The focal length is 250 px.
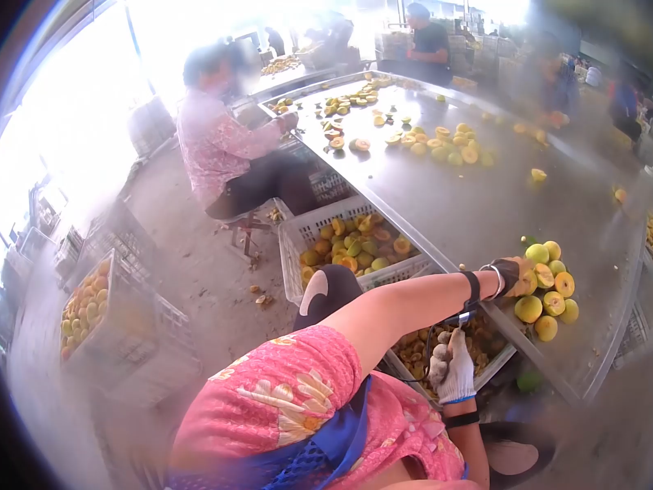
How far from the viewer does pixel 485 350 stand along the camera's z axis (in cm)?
62.0

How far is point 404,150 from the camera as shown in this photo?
87.3cm

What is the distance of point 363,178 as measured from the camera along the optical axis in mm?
810

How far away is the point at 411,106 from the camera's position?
1.199m

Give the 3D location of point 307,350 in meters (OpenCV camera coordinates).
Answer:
(-0.018, 0.090, 0.203)

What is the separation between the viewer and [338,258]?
33.33 inches

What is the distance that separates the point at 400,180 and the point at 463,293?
510 millimetres

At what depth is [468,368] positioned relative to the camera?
1.127 feet

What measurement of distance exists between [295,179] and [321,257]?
35.1 centimetres

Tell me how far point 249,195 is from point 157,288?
0.839 m

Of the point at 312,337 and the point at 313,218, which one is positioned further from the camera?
the point at 313,218

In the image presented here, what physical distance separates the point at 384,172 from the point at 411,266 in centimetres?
33.8

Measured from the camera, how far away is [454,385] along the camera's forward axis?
0.340 meters

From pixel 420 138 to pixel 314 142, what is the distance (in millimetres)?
481

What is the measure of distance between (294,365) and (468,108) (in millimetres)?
1602

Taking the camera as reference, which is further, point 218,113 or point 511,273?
point 218,113

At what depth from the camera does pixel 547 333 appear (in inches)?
13.35

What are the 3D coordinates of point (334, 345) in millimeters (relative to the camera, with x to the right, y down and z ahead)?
(6, 94, 222)

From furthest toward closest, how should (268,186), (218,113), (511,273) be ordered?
(268,186) → (218,113) → (511,273)

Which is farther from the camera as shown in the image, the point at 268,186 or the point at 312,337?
the point at 268,186

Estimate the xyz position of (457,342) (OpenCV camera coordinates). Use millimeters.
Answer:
(237, 183, 392)

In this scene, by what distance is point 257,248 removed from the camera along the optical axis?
122.9 cm

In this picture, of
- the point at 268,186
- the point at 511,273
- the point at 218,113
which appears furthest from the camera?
the point at 268,186
